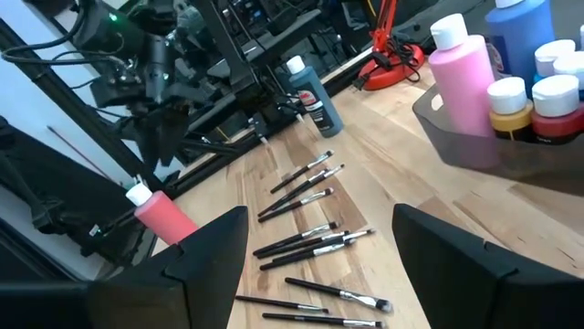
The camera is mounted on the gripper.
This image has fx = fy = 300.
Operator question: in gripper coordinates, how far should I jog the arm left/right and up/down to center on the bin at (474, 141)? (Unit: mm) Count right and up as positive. 175, -30
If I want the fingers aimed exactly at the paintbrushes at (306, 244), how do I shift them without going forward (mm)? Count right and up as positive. -1, -178
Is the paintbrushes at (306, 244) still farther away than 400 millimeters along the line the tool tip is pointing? No.
